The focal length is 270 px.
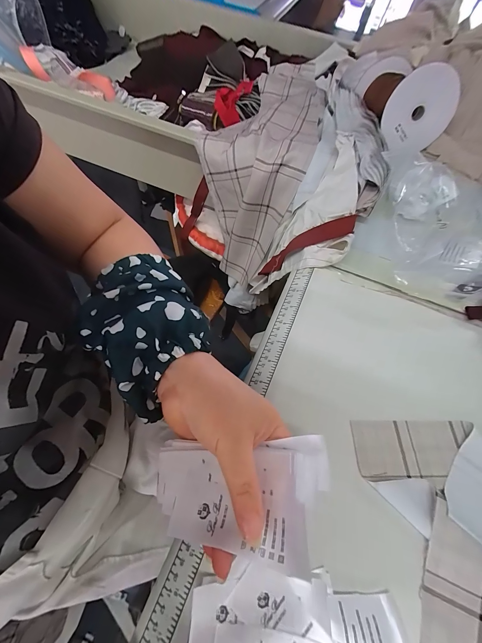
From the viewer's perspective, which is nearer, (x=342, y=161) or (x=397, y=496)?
(x=397, y=496)

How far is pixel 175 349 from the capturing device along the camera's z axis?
0.197 metres

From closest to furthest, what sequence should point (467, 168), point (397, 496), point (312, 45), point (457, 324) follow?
point (397, 496) < point (457, 324) < point (467, 168) < point (312, 45)

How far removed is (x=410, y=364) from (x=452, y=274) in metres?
0.122

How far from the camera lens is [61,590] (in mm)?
295

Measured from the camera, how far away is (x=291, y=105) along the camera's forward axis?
0.550m

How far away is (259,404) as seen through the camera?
203mm

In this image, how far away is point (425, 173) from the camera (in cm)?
35.5

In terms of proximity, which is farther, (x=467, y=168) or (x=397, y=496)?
(x=467, y=168)

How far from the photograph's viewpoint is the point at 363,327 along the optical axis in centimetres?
31.8

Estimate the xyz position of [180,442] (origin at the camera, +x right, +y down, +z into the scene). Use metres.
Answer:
(-0.047, 0.093, 0.206)

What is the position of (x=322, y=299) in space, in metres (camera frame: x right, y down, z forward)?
(0.101, -0.028, 0.330)

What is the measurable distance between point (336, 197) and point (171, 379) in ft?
1.040

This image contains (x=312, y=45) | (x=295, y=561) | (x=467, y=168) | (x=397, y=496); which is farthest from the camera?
(x=312, y=45)

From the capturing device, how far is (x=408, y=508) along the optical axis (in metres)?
0.230

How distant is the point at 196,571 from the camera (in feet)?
0.680

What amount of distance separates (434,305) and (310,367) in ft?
0.606

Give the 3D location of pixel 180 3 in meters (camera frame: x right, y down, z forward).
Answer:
(-0.173, -0.905, 0.760)

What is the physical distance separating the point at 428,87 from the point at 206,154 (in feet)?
1.143

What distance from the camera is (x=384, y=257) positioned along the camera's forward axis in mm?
351

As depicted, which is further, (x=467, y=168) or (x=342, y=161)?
(x=467, y=168)

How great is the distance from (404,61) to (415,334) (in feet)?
1.837

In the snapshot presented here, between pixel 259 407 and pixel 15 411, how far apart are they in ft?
0.550
